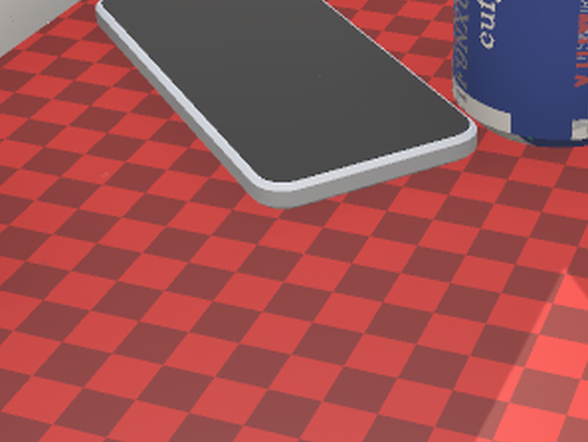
Between the phone at (x=284, y=86) and pixel (x=84, y=393), the nearer to the camera turns out to be pixel (x=84, y=393).
Between pixel (x=410, y=56) and pixel (x=575, y=228), the nearer to the camera turns out to be pixel (x=575, y=228).
The depth of pixel (x=204, y=252) is 0.382 meters.
